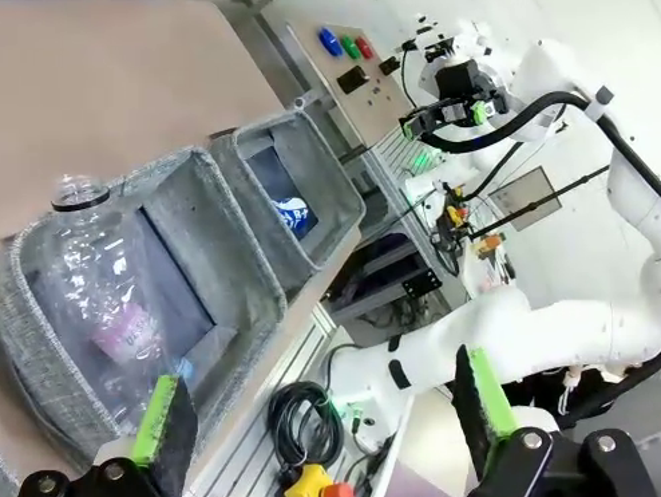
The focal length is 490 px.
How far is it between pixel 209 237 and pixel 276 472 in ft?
1.34

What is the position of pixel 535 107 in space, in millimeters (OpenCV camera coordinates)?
(308, -207, 659)

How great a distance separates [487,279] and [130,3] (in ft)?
6.35

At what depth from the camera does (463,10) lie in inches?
108.95

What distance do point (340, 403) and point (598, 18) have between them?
2.94m

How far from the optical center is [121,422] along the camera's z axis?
1.267 ft

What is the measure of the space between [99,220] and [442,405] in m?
1.03

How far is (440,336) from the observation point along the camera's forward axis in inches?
32.04

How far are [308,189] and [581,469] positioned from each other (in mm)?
794

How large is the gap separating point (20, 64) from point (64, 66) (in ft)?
0.22

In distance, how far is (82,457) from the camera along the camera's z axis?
0.33 metres

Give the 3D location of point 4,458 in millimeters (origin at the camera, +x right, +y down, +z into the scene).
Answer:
(-251, 166, 292)

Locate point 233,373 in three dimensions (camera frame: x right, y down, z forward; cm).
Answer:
(-9.3, 12.1, 45.5)

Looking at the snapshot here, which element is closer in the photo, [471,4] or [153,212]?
[153,212]

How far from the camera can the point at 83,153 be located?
0.49 metres

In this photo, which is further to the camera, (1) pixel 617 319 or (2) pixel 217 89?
(2) pixel 217 89

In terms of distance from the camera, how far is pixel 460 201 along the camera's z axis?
2.23 metres

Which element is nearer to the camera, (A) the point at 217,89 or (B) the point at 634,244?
(A) the point at 217,89

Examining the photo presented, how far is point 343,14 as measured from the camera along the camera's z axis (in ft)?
9.80

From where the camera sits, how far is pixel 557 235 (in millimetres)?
3077

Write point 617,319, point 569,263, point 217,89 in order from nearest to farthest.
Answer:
point 617,319
point 217,89
point 569,263

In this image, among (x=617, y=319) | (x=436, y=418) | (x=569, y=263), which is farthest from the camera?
(x=569, y=263)

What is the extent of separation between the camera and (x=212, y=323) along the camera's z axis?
21.47 inches
